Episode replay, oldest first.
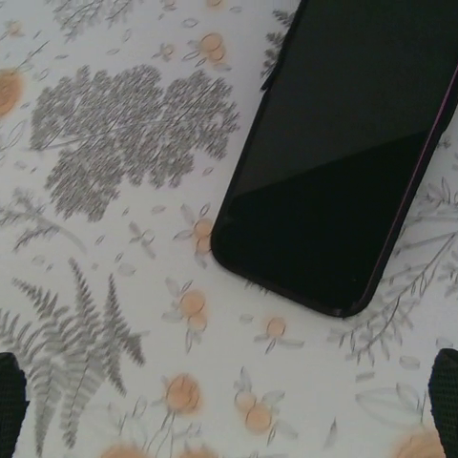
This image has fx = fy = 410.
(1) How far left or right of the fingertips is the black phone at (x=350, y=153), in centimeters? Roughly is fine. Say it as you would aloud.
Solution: five centimetres to the right
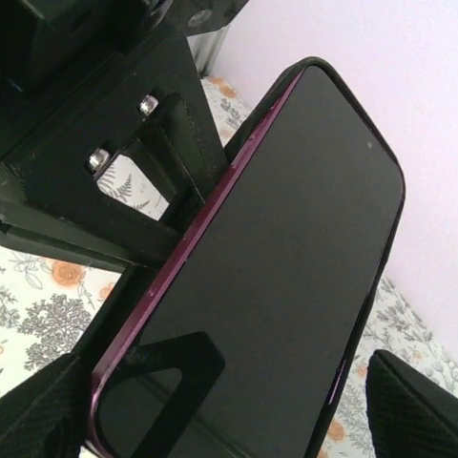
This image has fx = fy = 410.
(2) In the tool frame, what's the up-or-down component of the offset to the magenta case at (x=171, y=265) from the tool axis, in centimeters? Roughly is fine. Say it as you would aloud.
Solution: two centimetres up
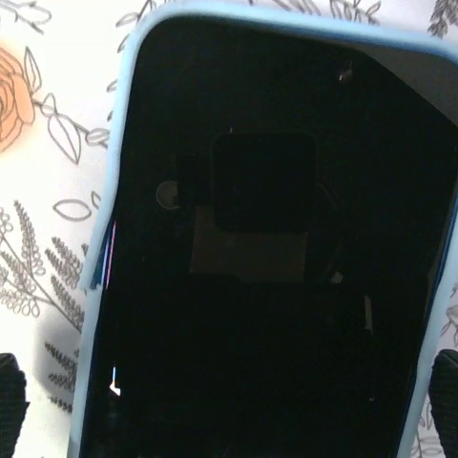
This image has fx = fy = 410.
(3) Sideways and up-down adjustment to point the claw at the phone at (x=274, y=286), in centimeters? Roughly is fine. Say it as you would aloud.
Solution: one centimetre to the right, two centimetres up
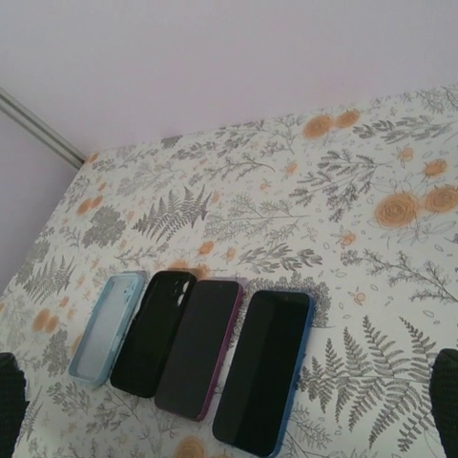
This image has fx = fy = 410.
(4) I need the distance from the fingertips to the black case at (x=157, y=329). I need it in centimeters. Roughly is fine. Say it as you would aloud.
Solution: forty-one centimetres
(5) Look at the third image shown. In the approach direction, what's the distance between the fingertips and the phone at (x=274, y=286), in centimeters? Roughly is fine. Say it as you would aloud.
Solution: one centimetre
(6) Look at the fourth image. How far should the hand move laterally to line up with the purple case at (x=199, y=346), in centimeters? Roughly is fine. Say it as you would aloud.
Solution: three centimetres to the left
